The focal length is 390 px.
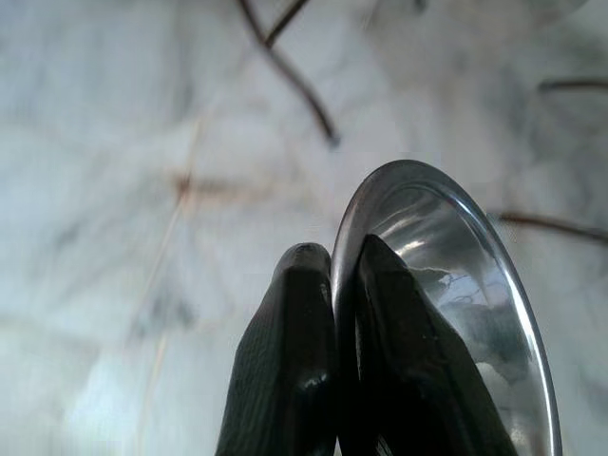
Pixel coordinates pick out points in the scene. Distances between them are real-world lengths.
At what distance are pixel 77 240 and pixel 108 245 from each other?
58 mm

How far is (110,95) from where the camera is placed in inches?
31.83

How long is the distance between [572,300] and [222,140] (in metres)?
0.832

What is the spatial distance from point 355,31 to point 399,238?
0.899 meters

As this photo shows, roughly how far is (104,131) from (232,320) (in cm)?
47.8

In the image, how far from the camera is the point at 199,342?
658 mm

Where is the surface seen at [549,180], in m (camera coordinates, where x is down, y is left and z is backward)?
(-0.107, -0.565, -0.884)

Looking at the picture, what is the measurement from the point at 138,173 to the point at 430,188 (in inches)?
28.97

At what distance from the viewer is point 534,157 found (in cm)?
89.5

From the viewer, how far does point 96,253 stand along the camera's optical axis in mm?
684

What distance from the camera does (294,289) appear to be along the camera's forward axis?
6.9 centimetres

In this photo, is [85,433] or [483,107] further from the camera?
[483,107]

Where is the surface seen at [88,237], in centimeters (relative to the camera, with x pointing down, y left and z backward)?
(1.9, 40.0, -69.7)

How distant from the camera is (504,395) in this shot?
0.518ft

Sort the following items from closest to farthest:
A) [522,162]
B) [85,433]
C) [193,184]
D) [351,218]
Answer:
1. [351,218]
2. [85,433]
3. [193,184]
4. [522,162]

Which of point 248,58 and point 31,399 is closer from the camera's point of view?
point 31,399

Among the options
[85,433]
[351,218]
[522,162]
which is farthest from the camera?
[522,162]

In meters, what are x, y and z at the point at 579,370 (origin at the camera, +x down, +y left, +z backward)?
(0.304, -0.576, -0.800)

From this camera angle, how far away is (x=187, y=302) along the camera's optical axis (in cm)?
67.6

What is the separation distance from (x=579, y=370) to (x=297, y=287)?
0.975 metres

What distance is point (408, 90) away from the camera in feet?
2.915

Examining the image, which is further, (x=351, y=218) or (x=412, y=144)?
(x=412, y=144)

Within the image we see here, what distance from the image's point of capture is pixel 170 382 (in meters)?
0.633
